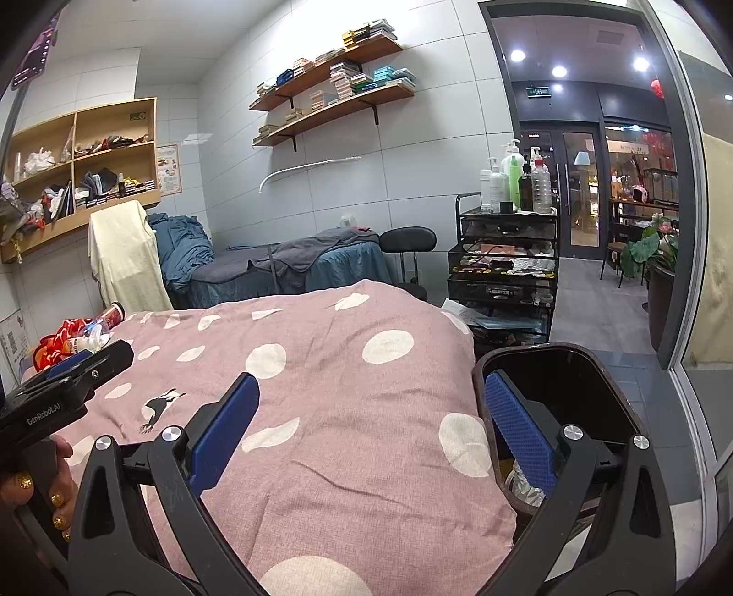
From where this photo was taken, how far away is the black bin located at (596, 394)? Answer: 30.1 centimetres.
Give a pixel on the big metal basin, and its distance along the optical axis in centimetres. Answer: I don't see the big metal basin anywhere in the frame.
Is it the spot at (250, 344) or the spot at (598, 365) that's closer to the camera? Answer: The spot at (598, 365).
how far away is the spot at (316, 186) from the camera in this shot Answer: 175.9 centimetres.
